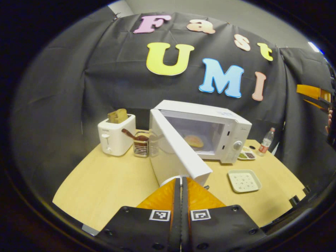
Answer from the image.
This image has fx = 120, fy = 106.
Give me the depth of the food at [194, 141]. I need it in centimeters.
~61.1 centimeters
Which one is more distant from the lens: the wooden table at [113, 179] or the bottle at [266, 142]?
the bottle
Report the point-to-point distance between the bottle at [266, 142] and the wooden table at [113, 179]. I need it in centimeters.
~90.0 centimeters
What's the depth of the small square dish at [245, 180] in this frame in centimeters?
~37.8 centimeters
